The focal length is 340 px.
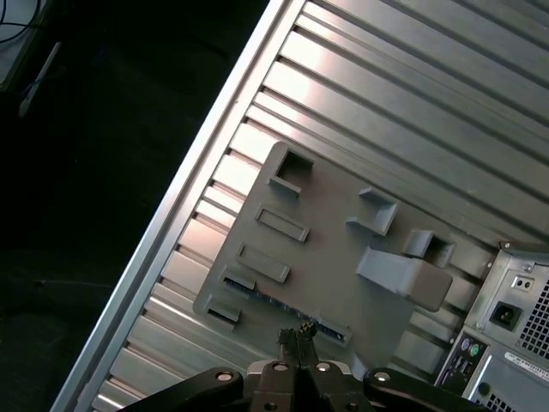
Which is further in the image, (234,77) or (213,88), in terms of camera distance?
(213,88)

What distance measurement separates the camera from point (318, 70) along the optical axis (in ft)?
1.257

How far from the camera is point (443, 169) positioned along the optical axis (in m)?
0.380

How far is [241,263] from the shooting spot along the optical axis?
36.3 cm

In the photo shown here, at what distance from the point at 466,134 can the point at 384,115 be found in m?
0.095

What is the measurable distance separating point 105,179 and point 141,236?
0.776ft

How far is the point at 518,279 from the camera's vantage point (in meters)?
0.345

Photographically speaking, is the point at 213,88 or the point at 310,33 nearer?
the point at 310,33

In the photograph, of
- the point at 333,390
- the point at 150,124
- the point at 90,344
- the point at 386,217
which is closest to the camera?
the point at 333,390

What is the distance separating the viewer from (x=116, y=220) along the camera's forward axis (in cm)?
117.9

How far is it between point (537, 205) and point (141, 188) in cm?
110.8

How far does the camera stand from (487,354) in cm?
31.5

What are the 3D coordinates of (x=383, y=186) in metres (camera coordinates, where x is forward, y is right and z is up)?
(0.379, 0.123, 0.027)

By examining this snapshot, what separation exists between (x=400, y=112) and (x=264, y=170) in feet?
0.548

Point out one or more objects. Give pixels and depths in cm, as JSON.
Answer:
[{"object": "dark strip", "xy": [276, 300], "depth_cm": 36.1}, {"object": "plate", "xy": [327, 257], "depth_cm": 36.7}]

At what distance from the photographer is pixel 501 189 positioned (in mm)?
381

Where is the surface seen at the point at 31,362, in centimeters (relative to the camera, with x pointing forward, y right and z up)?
(115.4, -83.1, -52.2)

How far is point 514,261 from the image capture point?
36.1 centimetres
